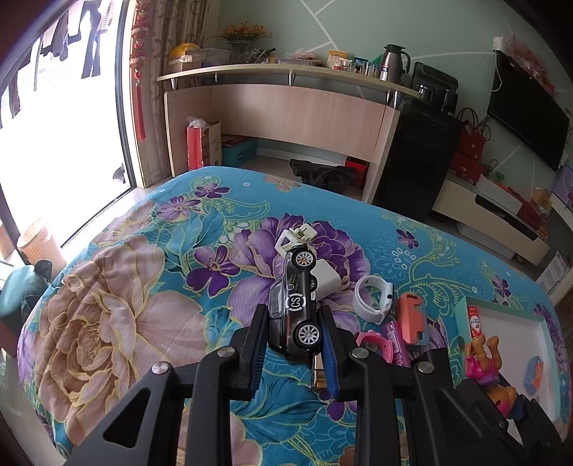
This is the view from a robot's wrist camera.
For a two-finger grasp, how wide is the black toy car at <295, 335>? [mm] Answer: 26 mm
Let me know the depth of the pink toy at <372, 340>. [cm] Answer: 20.9 cm
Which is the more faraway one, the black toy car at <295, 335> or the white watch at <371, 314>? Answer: The white watch
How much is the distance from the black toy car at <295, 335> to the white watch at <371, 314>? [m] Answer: 0.149 m
